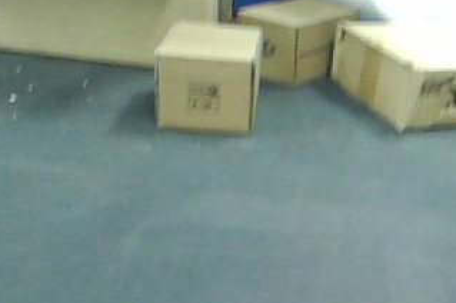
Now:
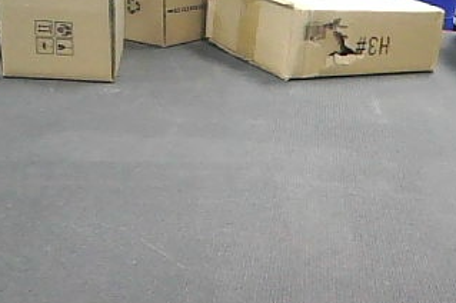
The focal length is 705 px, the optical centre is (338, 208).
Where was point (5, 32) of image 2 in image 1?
[163, 92]
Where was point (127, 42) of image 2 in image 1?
[262, 85]
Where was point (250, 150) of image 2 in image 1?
[365, 219]
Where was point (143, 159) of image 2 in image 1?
[274, 227]
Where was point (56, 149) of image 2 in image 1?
[204, 213]
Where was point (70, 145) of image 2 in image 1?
[215, 209]
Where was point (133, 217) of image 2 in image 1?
[266, 294]
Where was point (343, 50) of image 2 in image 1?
out of view
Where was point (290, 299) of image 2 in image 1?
out of view
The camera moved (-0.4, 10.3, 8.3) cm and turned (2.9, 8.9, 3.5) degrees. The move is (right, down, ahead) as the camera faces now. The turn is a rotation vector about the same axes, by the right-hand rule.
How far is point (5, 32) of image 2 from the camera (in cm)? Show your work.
In image 1: (163, 92)
Lens distortion: small
Without the rotation = (163, 92) rotated by (-2.9, -8.9, -3.5) degrees = (37, 138)
Disparity in y = 138 − 32 = 106 px
Pixels from centre = 138 − 208 = -70 px
Depth = (focal length × move down − pixels from centre × move ahead) ÷ disparity = (705 × 10.3 − (-70) × 8.3) ÷ 106 = (7261.5 − (-581)) ÷ 106 = 7842.5 ÷ 106 = 74.0 cm
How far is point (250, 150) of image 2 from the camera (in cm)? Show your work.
In image 1: (365, 219)
Lens distortion: small
Without the rotation = (365, 219) rotated by (-2.9, -8.9, -3.5) degrees = (257, 257)
Disparity in y = 257 − 150 = 107 px
Pixels from centre = 257 − 208 = 49 px
Depth = (focal length × move down − pixels from centre × move ahead) ÷ disparity = (705 × 10.3 − 49 × 8.3) ÷ 107 = (7261.5 − 406.7) ÷ 107 = 6854.8 ÷ 107 = 64.1 cm
